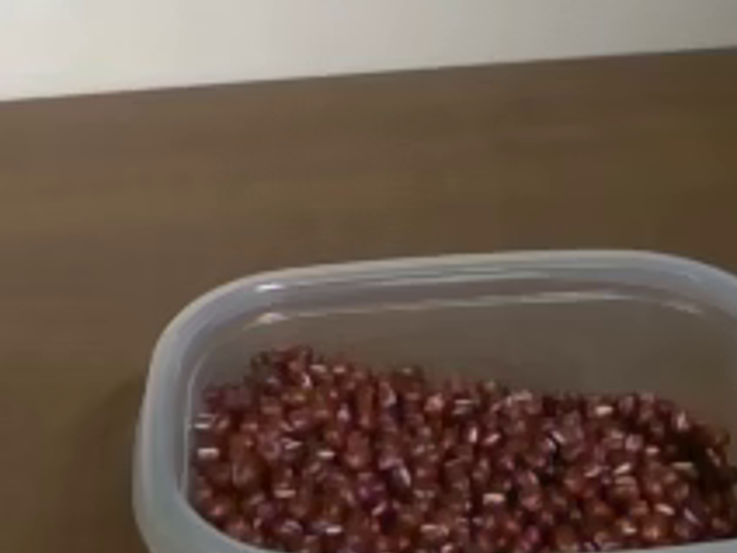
Relative to the camera, pixel x=537, y=544 sits at a depth of 26.7 centimetres.
The range from the camera to pixel x=450, y=1 is 60.3 centimetres.
In the comparison between pixel x=151, y=436 and pixel x=585, y=446, the closer to the camera is pixel x=151, y=436.
Of pixel x=102, y=283 and pixel x=92, y=43, nearest the camera position is pixel x=102, y=283.
In camera coordinates, pixel x=85, y=5 has a depth of 58.2 centimetres.
The actual distance between pixel x=450, y=1 and pixel x=151, y=436 is close to 40.3 centimetres.
